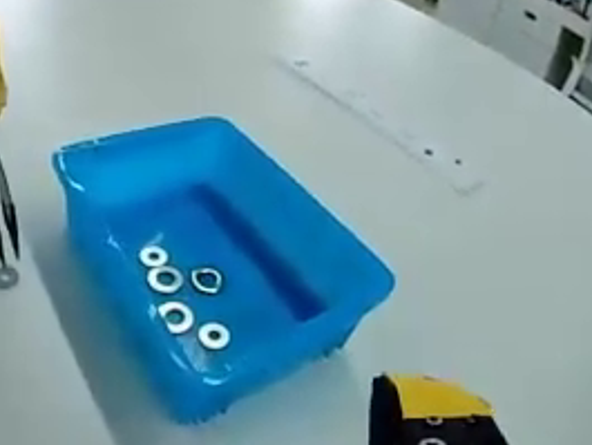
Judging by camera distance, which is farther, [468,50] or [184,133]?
[468,50]

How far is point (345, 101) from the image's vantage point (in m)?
0.508

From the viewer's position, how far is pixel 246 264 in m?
0.289

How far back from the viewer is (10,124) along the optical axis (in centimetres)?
33.2

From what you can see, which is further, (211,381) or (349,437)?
(349,437)

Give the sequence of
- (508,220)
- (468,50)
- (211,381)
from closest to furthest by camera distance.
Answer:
(211,381) → (508,220) → (468,50)

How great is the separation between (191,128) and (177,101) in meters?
0.140

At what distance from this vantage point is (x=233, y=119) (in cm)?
42.2

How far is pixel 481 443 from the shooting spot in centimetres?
8.8

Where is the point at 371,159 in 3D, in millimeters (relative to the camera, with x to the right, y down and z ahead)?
(71, -55, 430)

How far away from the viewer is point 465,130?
1.773ft

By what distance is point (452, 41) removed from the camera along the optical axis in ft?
2.867

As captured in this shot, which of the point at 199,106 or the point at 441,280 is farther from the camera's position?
the point at 199,106

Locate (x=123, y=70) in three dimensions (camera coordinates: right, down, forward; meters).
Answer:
(-0.175, -0.159, 0.450)

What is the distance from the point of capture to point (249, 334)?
0.820 ft

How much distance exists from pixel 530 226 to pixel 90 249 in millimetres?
387

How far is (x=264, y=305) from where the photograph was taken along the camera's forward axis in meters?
0.268

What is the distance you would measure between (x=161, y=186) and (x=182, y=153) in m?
0.027

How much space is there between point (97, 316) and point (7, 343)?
0.164ft

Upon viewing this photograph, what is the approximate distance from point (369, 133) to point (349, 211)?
13.9 cm

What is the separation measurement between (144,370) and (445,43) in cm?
83.5

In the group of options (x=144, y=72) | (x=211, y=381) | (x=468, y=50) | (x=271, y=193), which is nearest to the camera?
(x=211, y=381)

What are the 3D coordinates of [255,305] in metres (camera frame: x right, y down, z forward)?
(-0.021, 0.047, 0.266)
